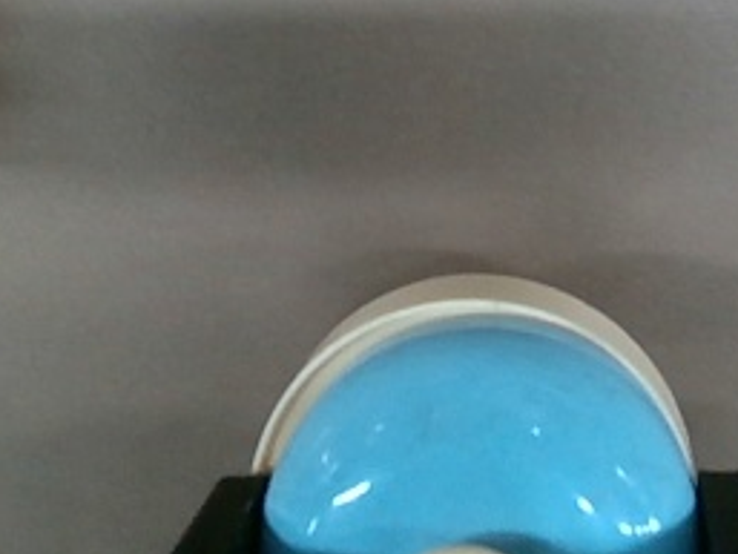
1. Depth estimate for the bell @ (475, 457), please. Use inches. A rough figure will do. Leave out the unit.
5
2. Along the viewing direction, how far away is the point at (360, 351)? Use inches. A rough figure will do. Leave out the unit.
6
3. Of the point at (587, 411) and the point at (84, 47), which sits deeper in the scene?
point at (84, 47)
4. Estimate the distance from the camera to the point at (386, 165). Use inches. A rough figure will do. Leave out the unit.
8
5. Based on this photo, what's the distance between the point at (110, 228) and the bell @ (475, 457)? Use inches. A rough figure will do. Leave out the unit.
4
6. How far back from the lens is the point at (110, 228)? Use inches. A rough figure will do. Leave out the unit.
8
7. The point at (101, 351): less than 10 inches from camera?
Yes
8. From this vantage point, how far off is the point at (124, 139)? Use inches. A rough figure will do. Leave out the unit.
8
